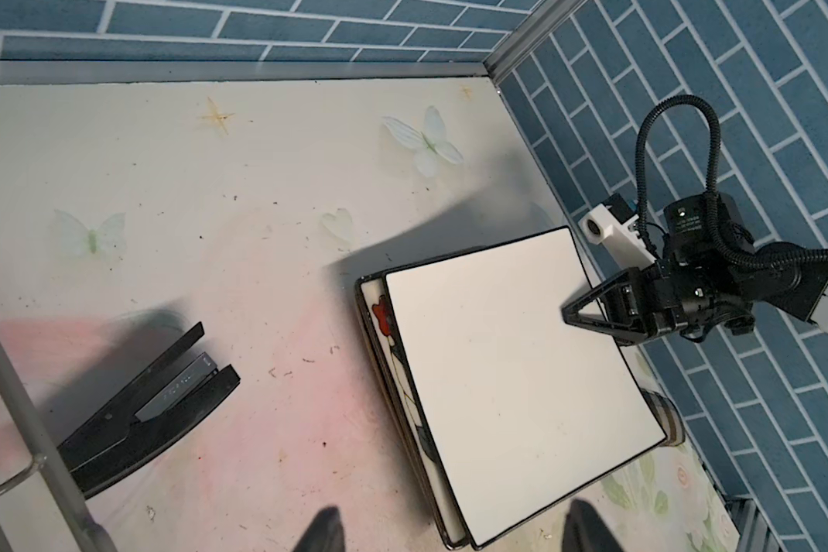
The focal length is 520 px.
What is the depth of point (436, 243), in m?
0.553
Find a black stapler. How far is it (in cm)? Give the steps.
Location: (169, 399)
Edges: (123, 388), (172, 444)
Size in pixels = sqrt((172 - 123)^2 + (444 - 388)^2) = 74 px
True size ≈ 4.1 cm
Depth = focal length * true size / size in pixels = 520 * 4.1 / 74 = 28.8 cm
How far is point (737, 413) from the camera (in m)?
0.744
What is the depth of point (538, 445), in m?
0.444
